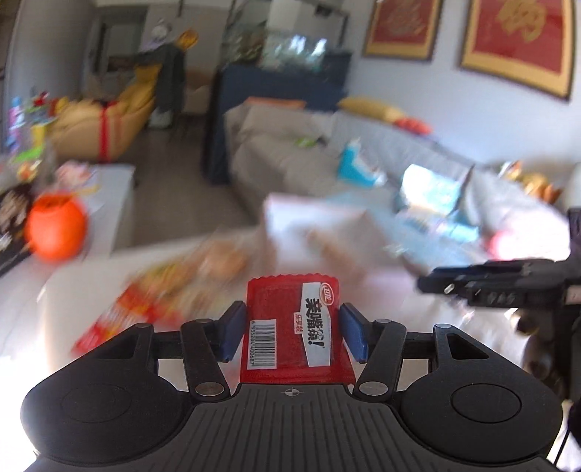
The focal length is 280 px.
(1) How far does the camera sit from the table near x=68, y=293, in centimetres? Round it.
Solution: 26 centimetres
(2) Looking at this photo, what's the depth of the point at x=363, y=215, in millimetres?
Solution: 515 millimetres
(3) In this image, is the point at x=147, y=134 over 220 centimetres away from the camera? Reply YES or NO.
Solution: YES
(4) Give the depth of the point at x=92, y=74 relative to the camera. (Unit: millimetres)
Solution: 2752 millimetres
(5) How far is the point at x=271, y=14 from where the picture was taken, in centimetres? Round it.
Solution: 255 centimetres
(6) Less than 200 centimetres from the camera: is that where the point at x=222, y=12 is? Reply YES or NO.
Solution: NO
